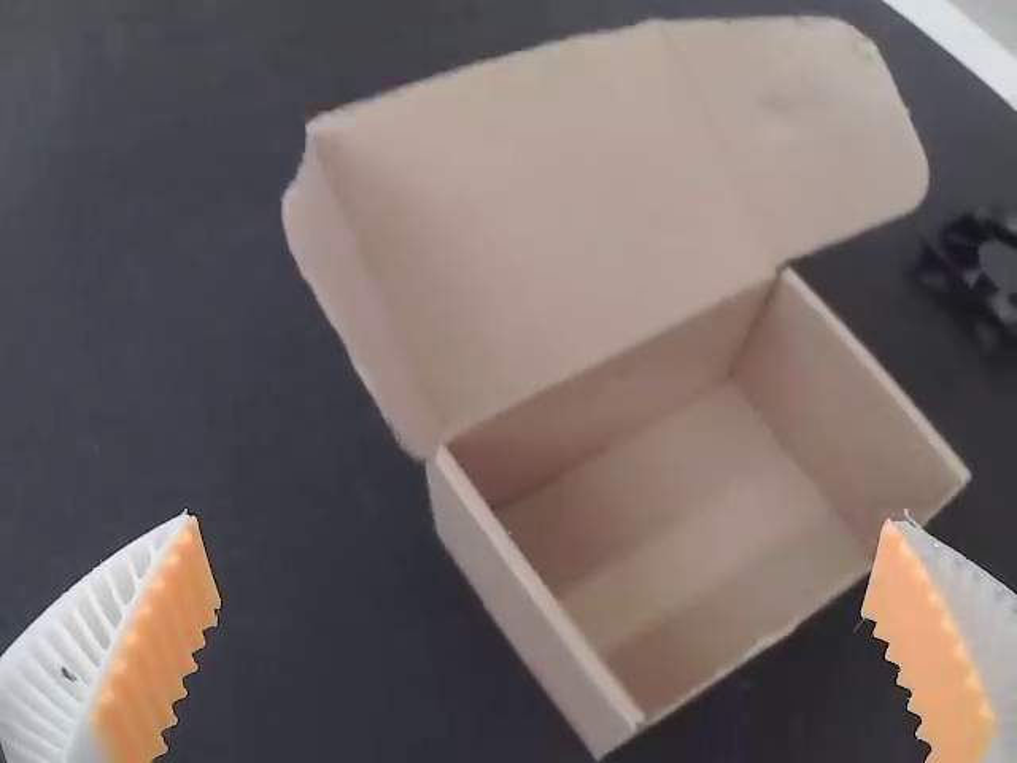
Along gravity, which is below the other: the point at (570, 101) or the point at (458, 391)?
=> The point at (458, 391) is lower.
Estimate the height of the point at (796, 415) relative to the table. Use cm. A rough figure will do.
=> It's 3 cm up.
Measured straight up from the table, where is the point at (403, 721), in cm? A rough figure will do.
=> It's 0 cm up.
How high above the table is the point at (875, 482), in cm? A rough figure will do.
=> Its height is 4 cm.
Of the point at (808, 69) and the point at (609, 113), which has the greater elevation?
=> It's the point at (808, 69).
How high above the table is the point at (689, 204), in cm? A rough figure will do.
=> Its height is 11 cm.
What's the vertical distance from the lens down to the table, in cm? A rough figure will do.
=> The camera is at 36 cm.
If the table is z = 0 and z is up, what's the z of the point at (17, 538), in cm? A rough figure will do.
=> It's 0 cm up.
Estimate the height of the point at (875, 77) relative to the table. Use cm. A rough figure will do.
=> It's 19 cm up.
